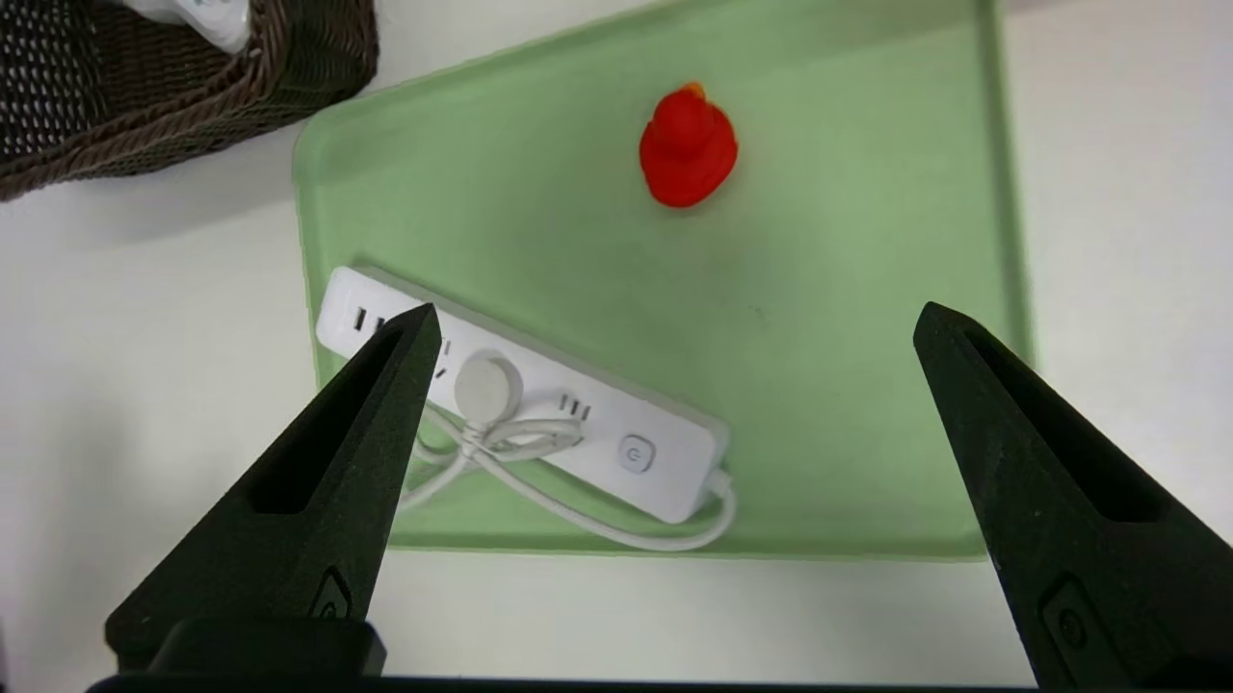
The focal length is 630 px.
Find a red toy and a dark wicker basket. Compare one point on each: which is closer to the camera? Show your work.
Red toy: pixel (687, 150), depth ≈ 27.4 cm
Dark wicker basket: pixel (91, 89), depth ≈ 44.0 cm
Compare the depths: 27.4 < 44.0
Closer: red toy
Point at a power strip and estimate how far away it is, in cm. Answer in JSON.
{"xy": [648, 453], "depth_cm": 28.6}
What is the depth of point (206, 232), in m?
0.441
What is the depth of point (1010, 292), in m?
0.259
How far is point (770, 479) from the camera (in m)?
0.298
